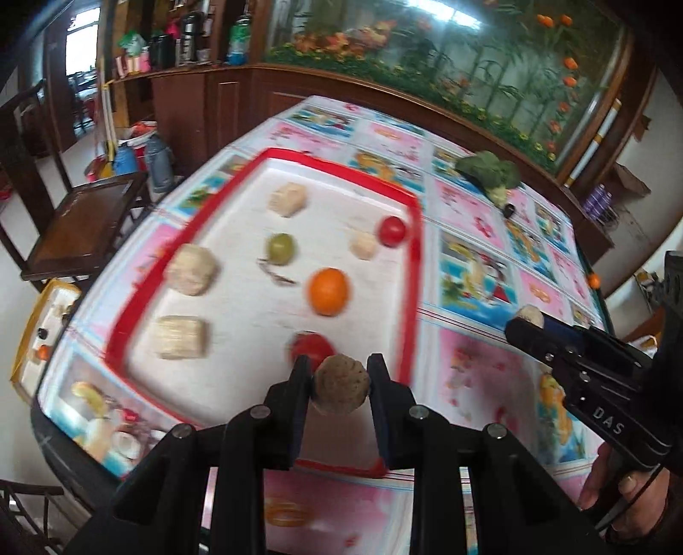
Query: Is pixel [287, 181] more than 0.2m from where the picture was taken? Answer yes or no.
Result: yes
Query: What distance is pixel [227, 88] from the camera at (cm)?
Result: 94.3cm
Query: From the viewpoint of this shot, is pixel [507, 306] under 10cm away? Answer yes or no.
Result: no
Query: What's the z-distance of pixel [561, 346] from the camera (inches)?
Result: 4.5in
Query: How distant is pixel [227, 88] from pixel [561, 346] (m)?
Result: 1.530m
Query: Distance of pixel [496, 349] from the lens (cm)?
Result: 23.2cm
